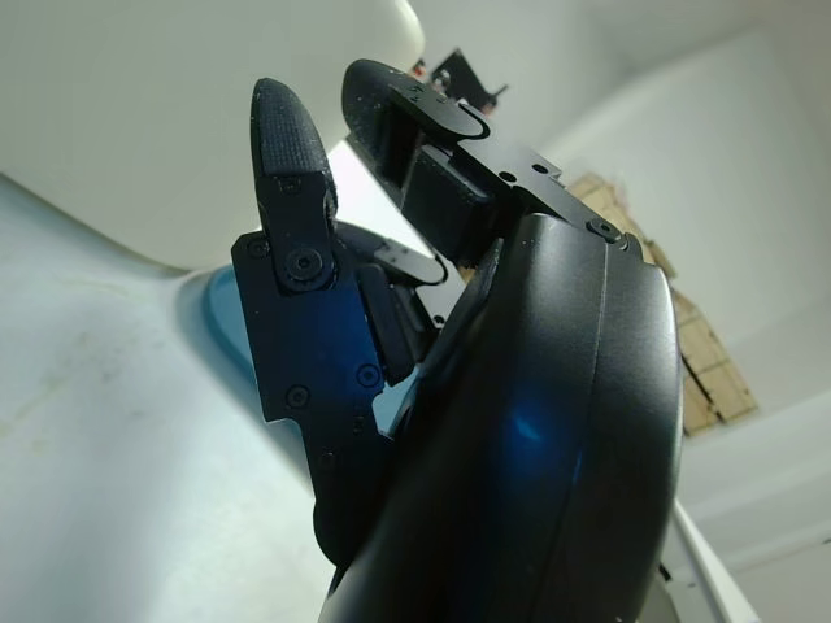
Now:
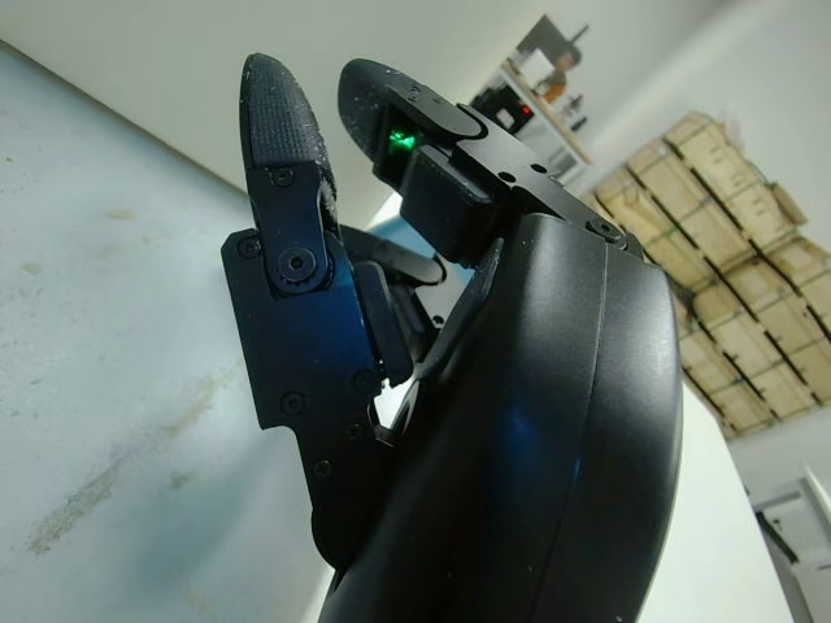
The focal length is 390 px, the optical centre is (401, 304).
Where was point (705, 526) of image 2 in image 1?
hidden
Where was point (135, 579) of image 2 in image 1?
out of view
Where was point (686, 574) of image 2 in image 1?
hidden
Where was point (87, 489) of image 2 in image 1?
out of view
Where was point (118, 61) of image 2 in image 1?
out of view
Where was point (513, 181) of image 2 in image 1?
on the gripper
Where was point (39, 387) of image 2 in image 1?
out of view
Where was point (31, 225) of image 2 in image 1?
out of view
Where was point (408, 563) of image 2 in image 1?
on the gripper
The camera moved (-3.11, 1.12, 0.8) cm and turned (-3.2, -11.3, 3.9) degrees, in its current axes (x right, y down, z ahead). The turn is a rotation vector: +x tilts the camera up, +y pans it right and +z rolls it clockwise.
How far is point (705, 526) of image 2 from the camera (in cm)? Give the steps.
Match in image 1: hidden, so can't triangulate
Depth ≈ 33.5 cm
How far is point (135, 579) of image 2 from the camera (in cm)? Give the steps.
Match in image 1: out of view, so can't triangulate
Depth ≈ 8.3 cm
